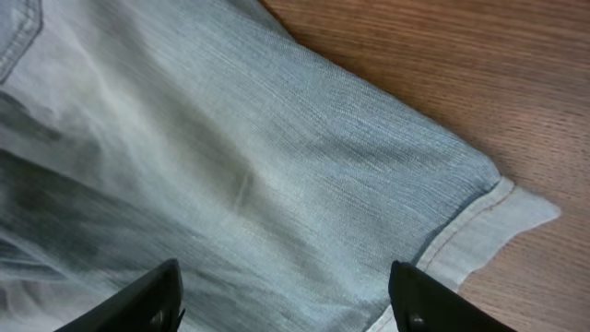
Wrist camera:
**Is the right half of the image free of the back pocket near <23, 32>?**
yes

**Is the left half of the image free of the part of the cloth near <204, 150>?**
no

